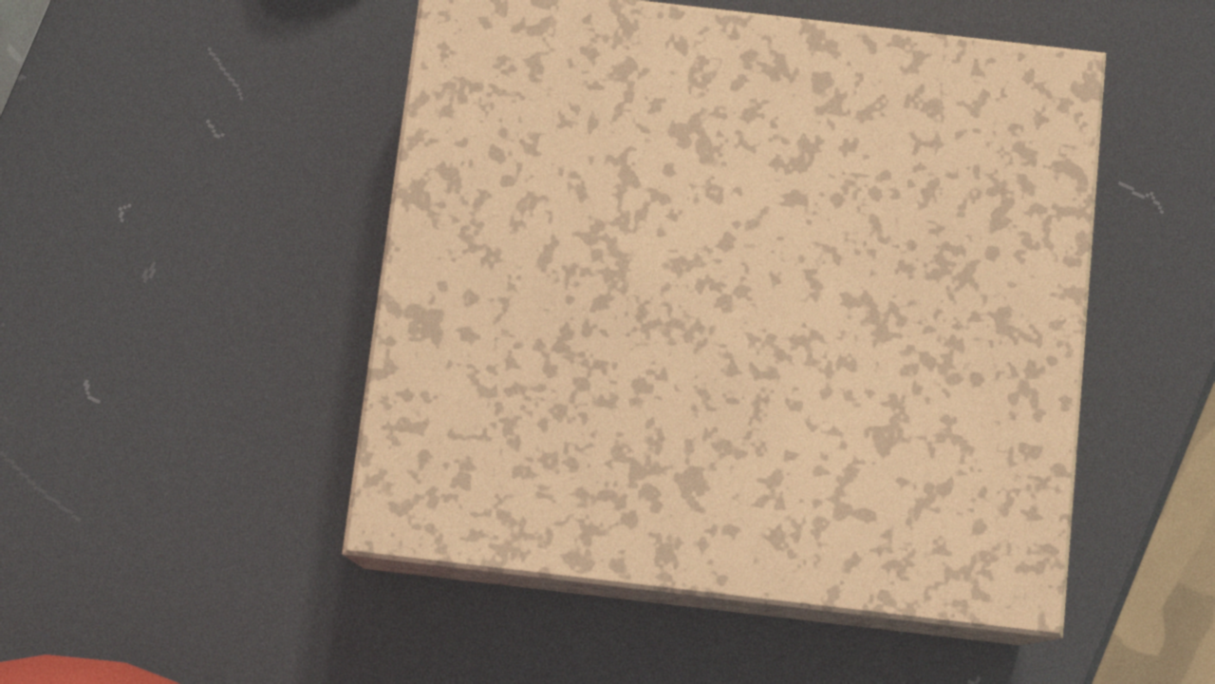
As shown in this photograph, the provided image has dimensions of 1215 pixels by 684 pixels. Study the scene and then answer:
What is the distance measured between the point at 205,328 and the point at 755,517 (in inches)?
4.53

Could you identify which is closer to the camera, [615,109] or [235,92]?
[615,109]

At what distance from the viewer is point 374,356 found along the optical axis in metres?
0.353

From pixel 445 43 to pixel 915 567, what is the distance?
12.3cm

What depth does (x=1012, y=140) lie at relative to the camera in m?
0.361

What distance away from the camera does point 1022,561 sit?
13.67 inches

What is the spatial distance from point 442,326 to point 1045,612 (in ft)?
0.374

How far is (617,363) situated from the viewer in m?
0.353

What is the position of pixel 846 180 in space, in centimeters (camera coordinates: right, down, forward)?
(4.2, -2.8, 35.9)

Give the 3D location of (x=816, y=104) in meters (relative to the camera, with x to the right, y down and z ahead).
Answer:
(0.037, -0.042, 0.362)

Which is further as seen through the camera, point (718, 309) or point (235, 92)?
point (235, 92)

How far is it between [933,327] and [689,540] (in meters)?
0.056

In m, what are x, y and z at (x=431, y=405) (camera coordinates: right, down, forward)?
(-0.030, 0.011, 0.351)

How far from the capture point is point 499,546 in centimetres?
34.7

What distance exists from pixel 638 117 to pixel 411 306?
52 millimetres

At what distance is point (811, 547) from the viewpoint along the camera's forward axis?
0.347 m

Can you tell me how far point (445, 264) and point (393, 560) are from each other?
0.052 meters

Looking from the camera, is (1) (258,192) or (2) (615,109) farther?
(1) (258,192)

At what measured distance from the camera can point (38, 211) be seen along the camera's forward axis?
39.4cm

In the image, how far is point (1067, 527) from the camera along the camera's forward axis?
348 millimetres

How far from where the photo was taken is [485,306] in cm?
35.5
